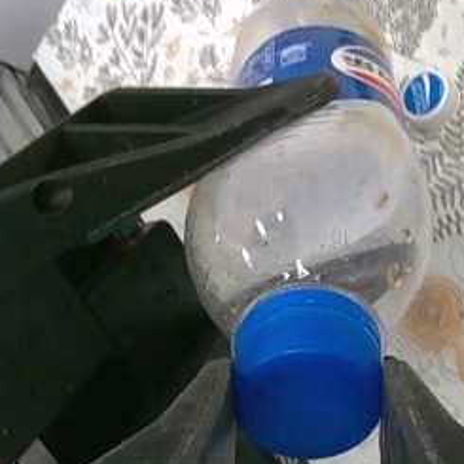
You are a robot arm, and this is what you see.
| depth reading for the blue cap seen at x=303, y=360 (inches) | 5.3 |
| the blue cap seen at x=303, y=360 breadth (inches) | 1.1 |
